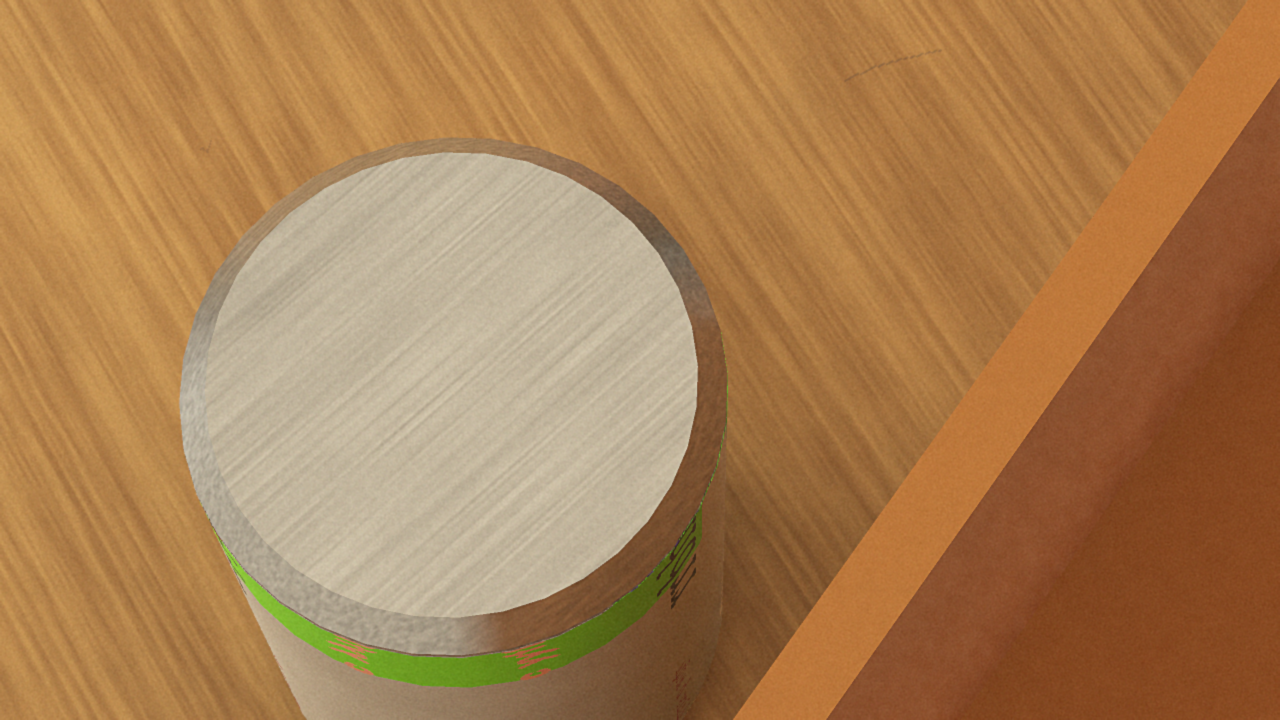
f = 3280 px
Tell me the distance between point (439,631) and the can at (466,440). (in metres)

0.026 metres

Which sits in front relative to the camera, the can at (466,440) or point (736,392)?

the can at (466,440)

Depth reading at point (1201,542) (metres)?

0.541 metres

I'd like the distance from the camera to point (439,631). (in metres)

0.429 metres

From the camera, how far is point (1011,72) (metres)?

0.573 metres

Give me the range from the camera to point (150,391). (in metres)

0.556 metres

What is the depth value of point (125,641) (metres)?

0.541 metres

What's the depth of point (310,704) in this frame (metres)?

0.501 metres

